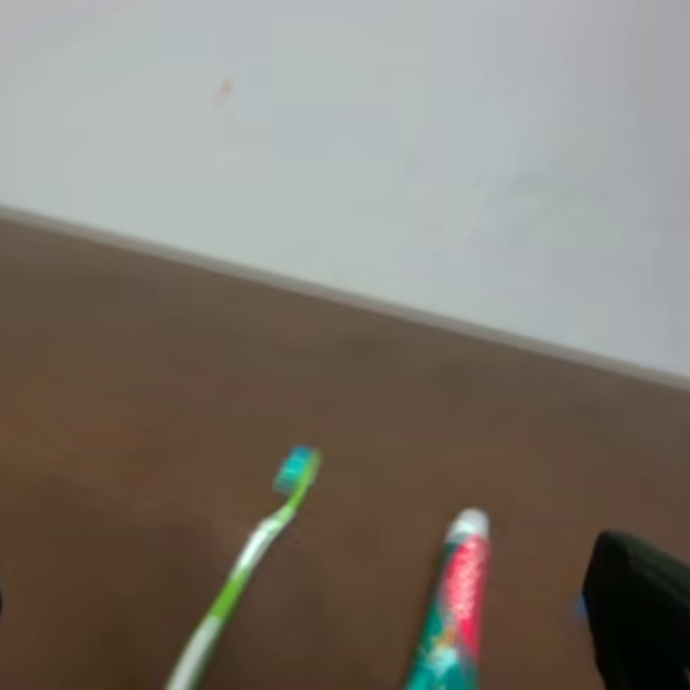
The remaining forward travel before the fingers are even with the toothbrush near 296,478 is 247 mm.
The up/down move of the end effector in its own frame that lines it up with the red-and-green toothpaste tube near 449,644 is 175 mm down.
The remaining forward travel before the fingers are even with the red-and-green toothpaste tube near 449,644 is 124 mm.
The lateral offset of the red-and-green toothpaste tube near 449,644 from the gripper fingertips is 79 mm to the right.
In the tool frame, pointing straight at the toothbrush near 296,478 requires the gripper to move down.
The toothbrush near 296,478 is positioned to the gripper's right.
